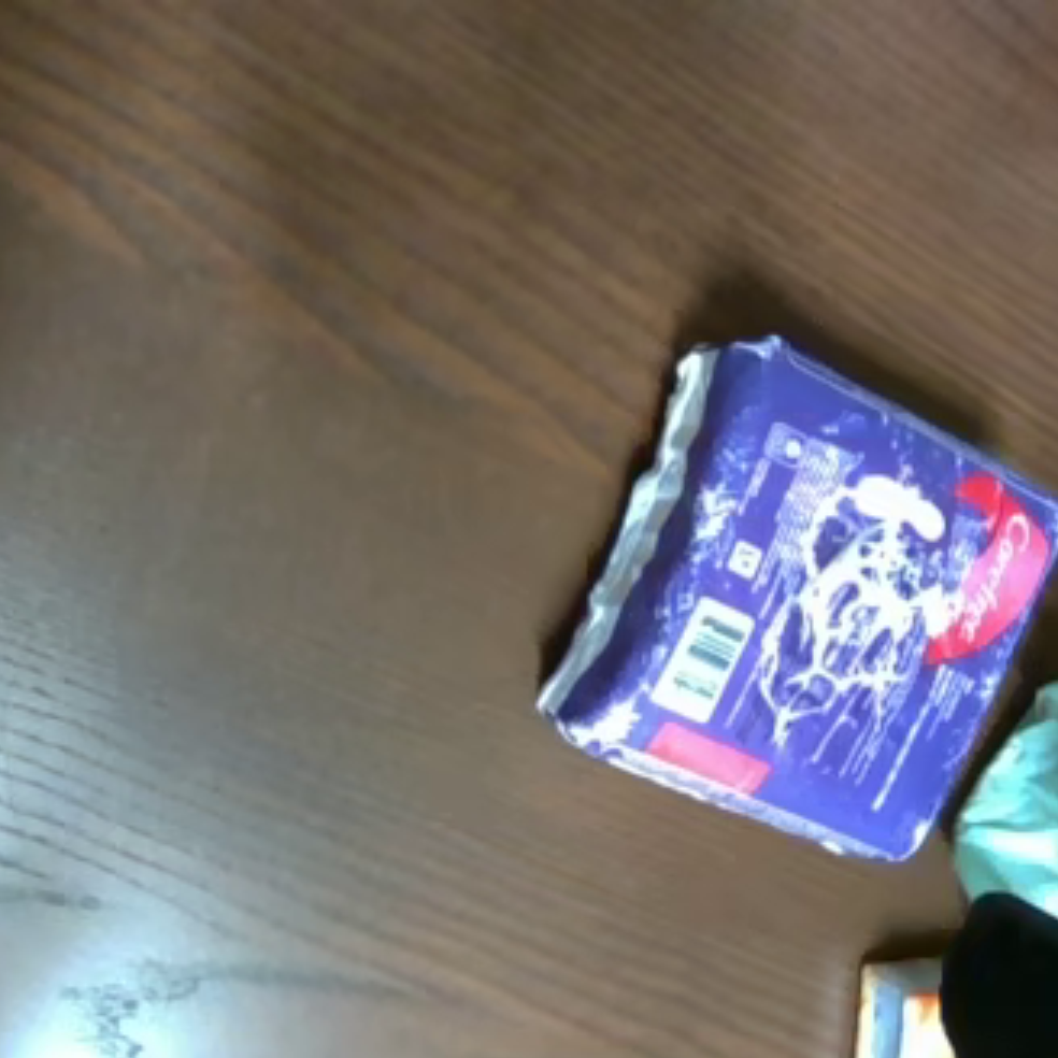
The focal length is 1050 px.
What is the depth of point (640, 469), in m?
0.344
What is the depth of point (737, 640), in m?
0.301
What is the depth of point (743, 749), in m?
0.305
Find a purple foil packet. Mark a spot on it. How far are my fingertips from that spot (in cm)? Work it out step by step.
Where the fingertips would meet: pixel (423, 954), depth ≈ 9.5 cm
Purple foil packet: pixel (782, 675), depth ≈ 30.2 cm
Forward = object depth − fingertip depth = 30.2 − 9.5 = 20.7 cm
Right of the fingertips ≈ 10.1 cm
Down from the fingertips ≈ -0.7 cm
Distance = √(forward² + right² + down²) = √(20.7² + 10.1² + (-0.7)²) = 23.0 cm
